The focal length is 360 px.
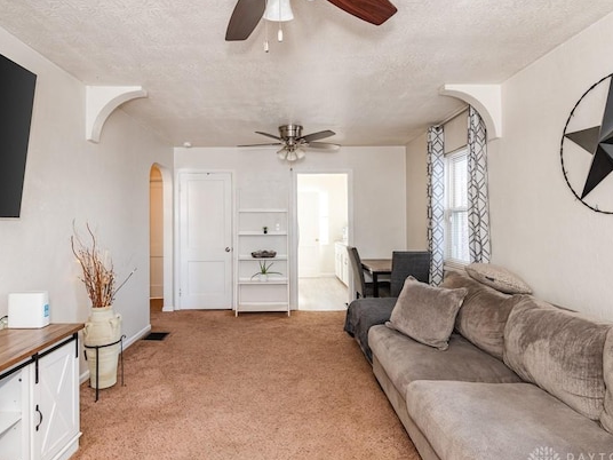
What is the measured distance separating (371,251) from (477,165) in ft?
8.15

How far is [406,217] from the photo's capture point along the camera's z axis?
553 cm

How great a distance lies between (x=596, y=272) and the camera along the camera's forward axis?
2120mm

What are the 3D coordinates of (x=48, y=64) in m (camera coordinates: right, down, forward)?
(-1.78, -1.14, 2.39)

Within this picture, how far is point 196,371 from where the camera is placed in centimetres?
312

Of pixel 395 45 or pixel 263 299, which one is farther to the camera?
pixel 263 299

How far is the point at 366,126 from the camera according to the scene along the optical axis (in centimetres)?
432

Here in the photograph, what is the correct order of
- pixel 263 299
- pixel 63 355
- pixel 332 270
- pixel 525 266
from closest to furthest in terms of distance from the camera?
pixel 63 355 < pixel 525 266 < pixel 263 299 < pixel 332 270

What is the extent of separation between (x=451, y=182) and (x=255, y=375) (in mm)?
2960

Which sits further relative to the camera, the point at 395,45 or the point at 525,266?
the point at 525,266

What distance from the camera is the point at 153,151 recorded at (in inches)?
176

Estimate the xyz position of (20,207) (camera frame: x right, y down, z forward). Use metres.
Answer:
(-1.68, -0.13, 2.02)

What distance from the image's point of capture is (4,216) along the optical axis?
6.22 ft

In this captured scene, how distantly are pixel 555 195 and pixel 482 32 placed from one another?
1.14 m

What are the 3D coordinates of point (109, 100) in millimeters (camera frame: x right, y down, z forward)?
(-1623, -1066, 2875)

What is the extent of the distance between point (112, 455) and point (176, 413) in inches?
19.5

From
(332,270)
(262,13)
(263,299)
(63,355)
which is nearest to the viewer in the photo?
(262,13)

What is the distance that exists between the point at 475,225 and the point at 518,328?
134 cm

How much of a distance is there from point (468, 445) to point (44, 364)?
1.97 m

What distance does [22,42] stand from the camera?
2.13 m

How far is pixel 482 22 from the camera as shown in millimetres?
2051

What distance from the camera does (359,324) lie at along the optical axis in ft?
11.1

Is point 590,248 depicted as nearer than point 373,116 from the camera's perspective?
Yes
